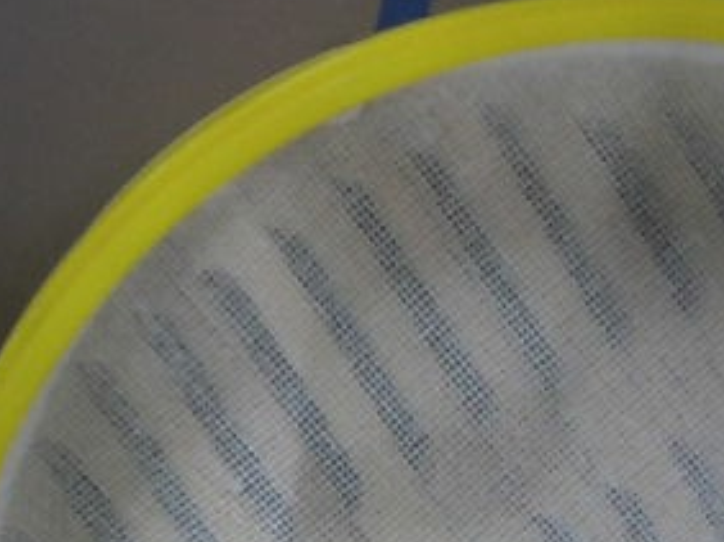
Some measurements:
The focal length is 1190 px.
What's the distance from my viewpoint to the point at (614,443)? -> roughly 0.198m
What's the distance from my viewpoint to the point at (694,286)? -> roughly 0.196m
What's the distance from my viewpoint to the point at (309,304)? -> roughly 0.185m
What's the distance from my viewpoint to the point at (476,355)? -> roughly 0.193m
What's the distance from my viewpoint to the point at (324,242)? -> roughly 0.184m
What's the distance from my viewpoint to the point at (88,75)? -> roughly 0.217m
